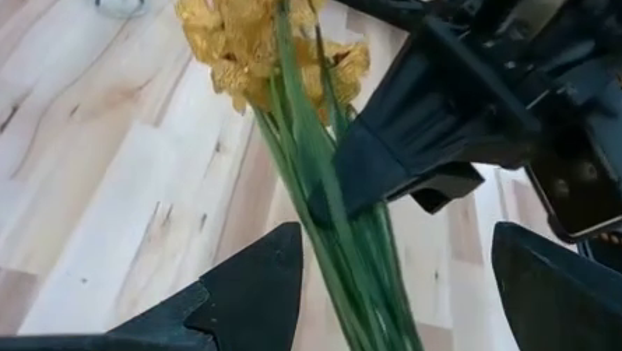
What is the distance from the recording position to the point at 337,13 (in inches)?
24.45

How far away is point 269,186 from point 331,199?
267mm

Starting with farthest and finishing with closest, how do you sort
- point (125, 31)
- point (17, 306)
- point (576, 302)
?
1. point (125, 31)
2. point (17, 306)
3. point (576, 302)

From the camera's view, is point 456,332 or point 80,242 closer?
point 80,242

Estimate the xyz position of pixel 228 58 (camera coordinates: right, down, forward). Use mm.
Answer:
(-28, -41, 160)

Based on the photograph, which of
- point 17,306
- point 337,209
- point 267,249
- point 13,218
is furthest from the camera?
point 13,218

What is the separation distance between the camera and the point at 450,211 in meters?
0.472

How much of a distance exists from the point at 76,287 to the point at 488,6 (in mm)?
301

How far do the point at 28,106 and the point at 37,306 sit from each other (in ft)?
0.548

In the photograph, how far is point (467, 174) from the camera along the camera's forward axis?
0.568 ft

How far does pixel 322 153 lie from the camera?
15.3cm

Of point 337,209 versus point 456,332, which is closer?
point 337,209

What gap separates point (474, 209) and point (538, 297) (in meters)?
0.430

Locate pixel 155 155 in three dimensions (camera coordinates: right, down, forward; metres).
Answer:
(-0.128, -0.017, 0.392)

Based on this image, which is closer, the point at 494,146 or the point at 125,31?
the point at 494,146

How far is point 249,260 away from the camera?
85 millimetres

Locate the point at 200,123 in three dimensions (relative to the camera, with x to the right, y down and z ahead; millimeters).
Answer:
(-100, -48, 428)

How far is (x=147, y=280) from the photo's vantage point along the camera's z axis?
0.331m

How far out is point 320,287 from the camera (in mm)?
371

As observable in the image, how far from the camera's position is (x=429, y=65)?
161 millimetres

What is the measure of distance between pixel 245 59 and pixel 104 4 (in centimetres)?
39.1

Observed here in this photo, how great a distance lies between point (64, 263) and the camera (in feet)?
1.050
